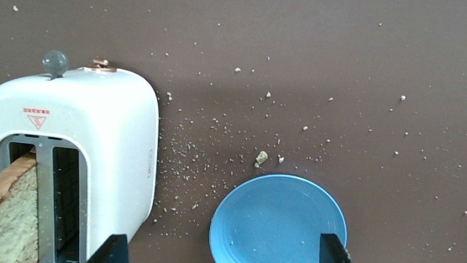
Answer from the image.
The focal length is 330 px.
Q1. So how far away from us is the toaster in this picture in inches? Digits only.
A1. 11.5

Q2. What's the forward offset of the blue plate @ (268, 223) from the fingertips along the tool axis in inches? Digits only.
A2. 12.1

Q3. Calculate the tool-frame translation, excluding approach, that aligns the gripper with the toaster. I need it in inches.
A3. left: 5.2, up: 2.0

Q4. The slice within 6 inches of the fingers' ends? Reply YES or NO.
A4. NO

Q5. To center the gripper on the blue plate, go left or right?
A5. right

